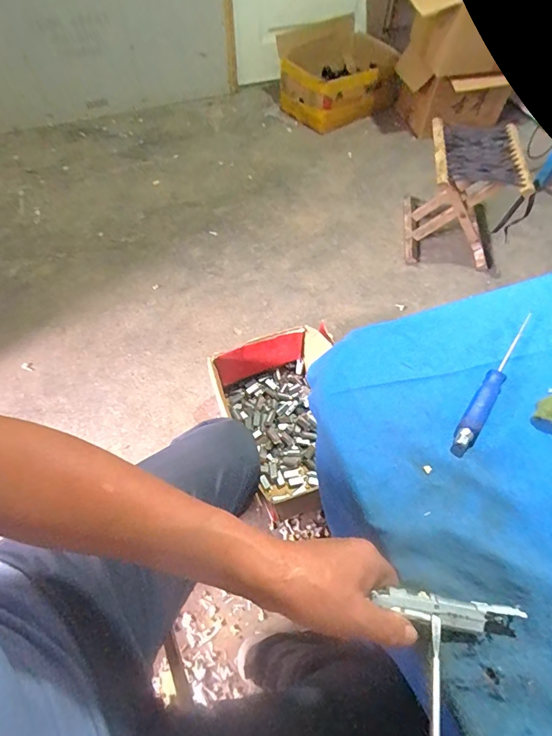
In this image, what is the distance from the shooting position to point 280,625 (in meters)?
0.842

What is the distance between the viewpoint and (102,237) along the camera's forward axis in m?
1.394

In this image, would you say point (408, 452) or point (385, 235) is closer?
point (408, 452)

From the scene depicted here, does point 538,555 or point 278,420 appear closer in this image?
point 538,555

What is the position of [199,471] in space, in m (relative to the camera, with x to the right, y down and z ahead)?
(-0.095, 0.128, 0.503)

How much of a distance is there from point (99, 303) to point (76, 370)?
0.794 ft

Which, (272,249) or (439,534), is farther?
(272,249)

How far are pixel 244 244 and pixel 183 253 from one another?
219 mm

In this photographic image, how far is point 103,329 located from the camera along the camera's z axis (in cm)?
121.2

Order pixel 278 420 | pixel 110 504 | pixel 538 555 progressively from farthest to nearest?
pixel 278 420 > pixel 538 555 > pixel 110 504

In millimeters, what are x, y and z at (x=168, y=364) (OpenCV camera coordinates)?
(-305, -10, 1148)

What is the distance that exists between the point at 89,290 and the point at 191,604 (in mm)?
989

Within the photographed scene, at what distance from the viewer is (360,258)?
140.5cm

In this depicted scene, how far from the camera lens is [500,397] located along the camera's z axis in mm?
404

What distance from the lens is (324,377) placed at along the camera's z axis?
1.375 feet

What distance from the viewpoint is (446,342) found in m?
0.437

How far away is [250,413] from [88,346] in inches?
20.62

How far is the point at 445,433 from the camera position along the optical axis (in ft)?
1.254

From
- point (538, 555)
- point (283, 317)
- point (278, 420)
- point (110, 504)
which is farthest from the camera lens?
point (283, 317)

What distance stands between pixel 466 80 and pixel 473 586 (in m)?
1.894

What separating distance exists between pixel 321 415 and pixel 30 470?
248 millimetres

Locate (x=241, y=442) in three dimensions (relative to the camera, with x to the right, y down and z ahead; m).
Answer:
(-0.045, 0.098, 0.526)

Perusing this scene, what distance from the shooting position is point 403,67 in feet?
5.484
